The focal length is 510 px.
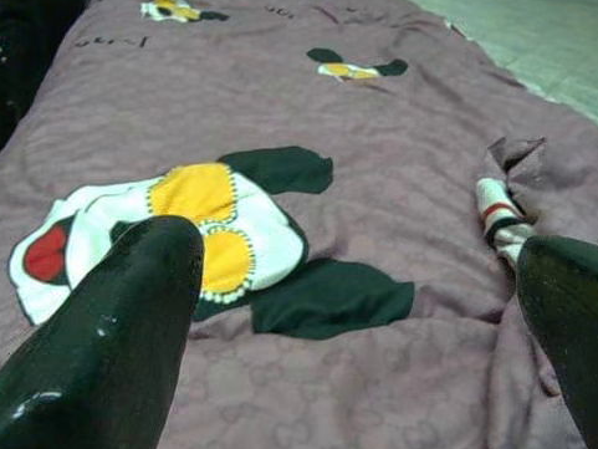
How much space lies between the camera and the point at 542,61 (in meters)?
0.893

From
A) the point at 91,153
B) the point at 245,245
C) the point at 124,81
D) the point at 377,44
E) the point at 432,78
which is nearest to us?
the point at 245,245

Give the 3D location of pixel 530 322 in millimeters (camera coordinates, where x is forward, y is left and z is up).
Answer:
(98, -46, -19)

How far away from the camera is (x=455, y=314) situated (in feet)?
1.007

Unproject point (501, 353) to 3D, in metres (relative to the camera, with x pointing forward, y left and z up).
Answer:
(0.261, -0.106, -0.068)

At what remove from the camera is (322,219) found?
375 mm

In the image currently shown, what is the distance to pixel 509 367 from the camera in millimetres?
247

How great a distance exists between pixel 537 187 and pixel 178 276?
1.175 ft

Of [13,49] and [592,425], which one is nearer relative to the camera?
[592,425]

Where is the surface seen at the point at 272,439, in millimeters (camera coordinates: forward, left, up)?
(217, 11, -91)

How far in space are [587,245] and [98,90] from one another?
573mm

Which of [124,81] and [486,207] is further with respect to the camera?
[124,81]

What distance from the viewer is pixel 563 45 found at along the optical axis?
1.014 m

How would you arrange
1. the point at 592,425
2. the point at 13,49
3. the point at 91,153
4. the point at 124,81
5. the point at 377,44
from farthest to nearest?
1. the point at 13,49
2. the point at 377,44
3. the point at 124,81
4. the point at 91,153
5. the point at 592,425

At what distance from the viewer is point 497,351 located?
26.6 cm

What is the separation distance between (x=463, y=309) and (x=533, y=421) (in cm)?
10.7

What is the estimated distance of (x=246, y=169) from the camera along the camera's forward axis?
0.430 metres

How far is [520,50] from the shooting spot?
0.941 m

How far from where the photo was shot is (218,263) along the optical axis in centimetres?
32.8

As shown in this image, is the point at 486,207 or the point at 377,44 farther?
the point at 377,44

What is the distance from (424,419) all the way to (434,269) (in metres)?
0.131

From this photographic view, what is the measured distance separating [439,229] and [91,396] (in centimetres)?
33.9

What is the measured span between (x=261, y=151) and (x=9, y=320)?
251 mm
